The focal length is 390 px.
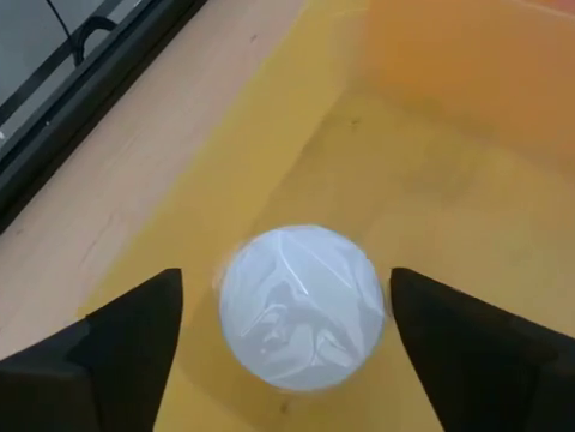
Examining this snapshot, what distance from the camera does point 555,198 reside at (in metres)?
0.184

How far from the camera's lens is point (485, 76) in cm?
16.9

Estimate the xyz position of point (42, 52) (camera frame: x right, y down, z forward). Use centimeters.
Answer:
(-98.3, -65.8, 146.8)

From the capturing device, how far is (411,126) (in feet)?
0.660

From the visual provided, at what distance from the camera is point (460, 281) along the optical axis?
6.71 inches

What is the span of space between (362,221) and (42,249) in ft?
0.510

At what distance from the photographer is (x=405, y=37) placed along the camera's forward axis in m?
0.172

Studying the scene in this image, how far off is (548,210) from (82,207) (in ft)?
0.723

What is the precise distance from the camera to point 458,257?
0.174 m

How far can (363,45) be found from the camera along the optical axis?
18.1 centimetres

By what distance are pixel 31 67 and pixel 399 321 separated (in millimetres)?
1796

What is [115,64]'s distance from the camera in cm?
20.8

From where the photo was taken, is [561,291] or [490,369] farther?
[561,291]

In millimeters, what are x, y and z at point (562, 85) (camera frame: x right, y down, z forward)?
(104, -50, 157)

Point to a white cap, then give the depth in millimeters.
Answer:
(300, 309), 102 millimeters

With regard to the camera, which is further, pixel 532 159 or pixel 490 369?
pixel 532 159

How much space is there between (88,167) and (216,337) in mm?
114

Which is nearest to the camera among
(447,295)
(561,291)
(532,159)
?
(447,295)
